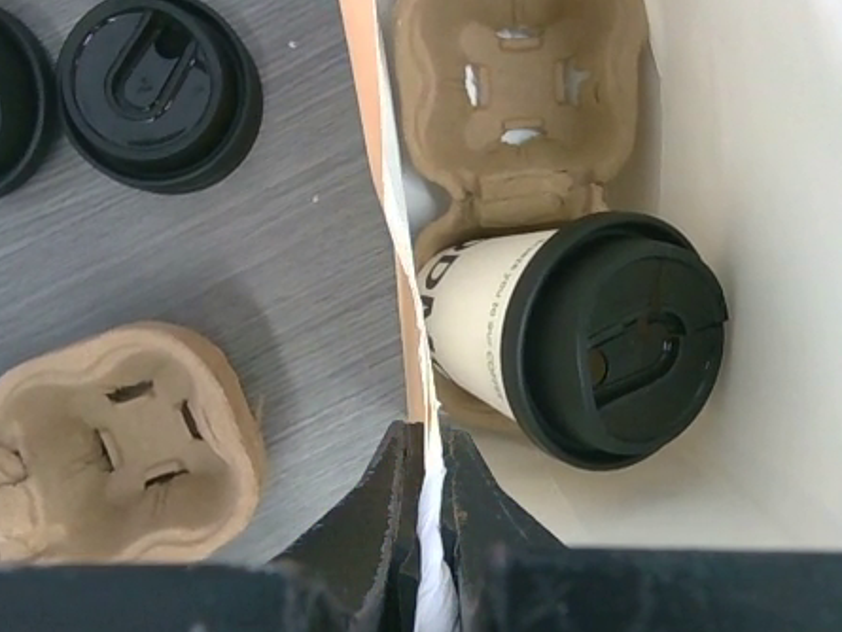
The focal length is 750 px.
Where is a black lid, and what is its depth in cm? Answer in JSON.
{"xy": [156, 76], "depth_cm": 32.4}
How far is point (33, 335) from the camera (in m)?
0.364
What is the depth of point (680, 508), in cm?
24.2
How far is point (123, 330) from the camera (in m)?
0.305
